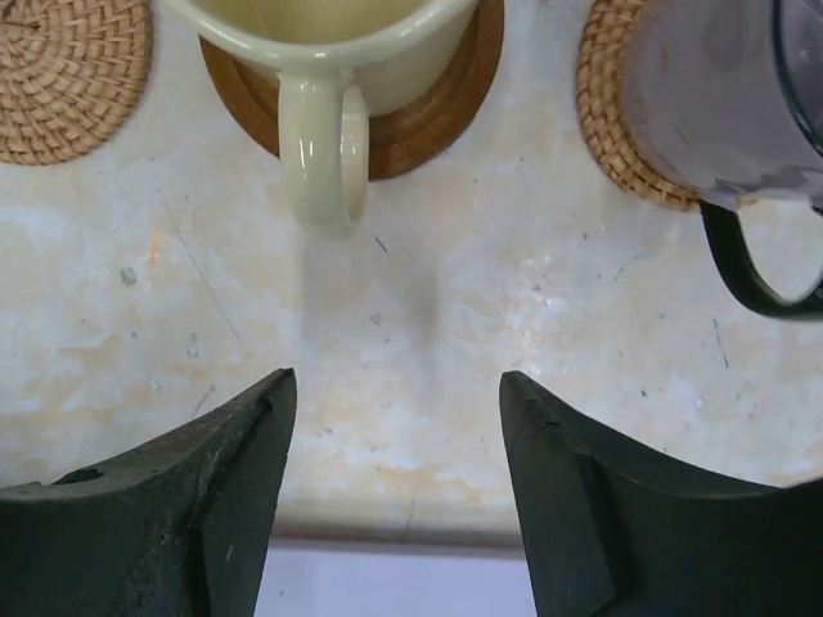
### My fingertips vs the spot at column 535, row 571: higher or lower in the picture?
Higher.

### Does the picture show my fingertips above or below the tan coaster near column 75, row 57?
Below.

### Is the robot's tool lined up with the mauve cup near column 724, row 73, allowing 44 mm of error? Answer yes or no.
No.

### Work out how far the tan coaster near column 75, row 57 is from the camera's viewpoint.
182 mm.

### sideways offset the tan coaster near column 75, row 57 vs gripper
Left by 118 mm.

